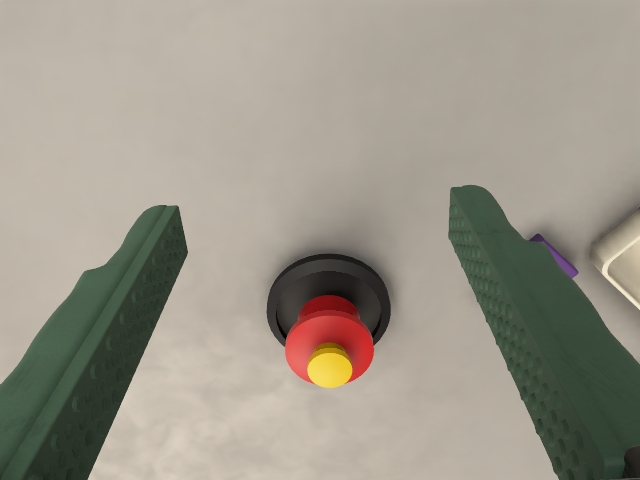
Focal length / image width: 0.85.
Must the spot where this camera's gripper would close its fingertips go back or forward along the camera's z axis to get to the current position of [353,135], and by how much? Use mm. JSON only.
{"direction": "forward", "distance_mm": 181}

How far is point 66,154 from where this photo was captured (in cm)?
35.6

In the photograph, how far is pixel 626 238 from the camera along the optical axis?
36.1 cm

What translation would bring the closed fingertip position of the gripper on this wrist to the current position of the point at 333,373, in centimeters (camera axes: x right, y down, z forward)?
(1.0, 8.9, 17.3)

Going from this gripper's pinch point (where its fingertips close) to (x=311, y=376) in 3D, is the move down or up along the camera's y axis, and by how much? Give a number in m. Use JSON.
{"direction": "down", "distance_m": 0.091}

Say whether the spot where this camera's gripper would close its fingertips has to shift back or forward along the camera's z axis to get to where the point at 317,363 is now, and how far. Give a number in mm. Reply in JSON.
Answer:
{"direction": "forward", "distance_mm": 170}

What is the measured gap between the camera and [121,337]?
0.378ft

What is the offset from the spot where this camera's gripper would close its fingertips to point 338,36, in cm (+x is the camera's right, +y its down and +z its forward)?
(1.2, -11.3, 15.4)

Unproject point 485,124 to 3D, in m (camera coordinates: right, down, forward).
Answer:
(0.104, -0.073, 0.346)

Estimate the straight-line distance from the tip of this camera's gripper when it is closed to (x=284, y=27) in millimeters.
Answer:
193

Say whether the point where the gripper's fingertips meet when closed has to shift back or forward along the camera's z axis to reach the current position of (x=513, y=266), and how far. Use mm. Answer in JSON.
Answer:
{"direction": "back", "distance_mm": 49}

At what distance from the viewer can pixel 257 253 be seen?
0.39 m

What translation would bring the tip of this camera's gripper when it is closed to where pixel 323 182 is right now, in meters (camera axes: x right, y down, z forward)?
(0.004, -0.032, 0.196)

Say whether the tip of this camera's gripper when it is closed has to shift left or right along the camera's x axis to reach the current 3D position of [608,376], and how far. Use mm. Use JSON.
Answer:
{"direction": "right", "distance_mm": 47}

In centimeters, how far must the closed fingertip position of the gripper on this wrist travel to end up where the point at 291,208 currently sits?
20.6

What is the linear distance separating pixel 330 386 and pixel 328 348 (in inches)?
1.06

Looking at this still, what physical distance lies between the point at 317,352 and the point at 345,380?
0.086 feet

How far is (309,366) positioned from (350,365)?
25 mm

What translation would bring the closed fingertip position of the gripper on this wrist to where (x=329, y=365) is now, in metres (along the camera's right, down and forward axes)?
(0.007, 0.083, 0.170)

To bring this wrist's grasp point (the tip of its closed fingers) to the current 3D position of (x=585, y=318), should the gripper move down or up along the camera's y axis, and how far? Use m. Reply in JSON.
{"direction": "down", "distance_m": 0.020}
